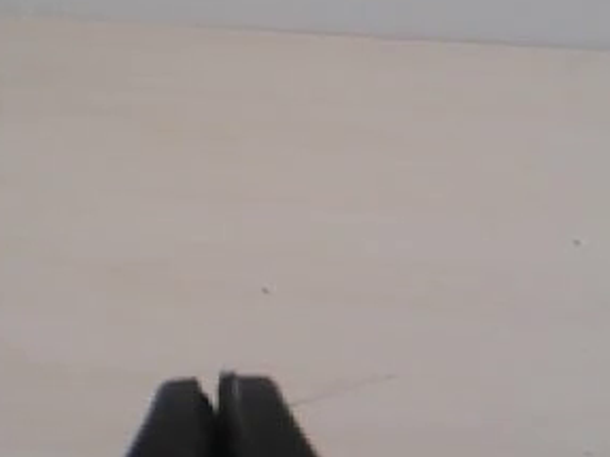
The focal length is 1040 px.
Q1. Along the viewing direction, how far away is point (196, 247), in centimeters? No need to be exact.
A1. ~47 centimeters

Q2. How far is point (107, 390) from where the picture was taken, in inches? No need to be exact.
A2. ~16 inches

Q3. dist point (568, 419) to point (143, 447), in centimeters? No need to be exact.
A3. ~33 centimeters

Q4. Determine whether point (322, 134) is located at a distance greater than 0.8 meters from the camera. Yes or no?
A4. No

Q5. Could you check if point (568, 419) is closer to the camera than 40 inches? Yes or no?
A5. Yes

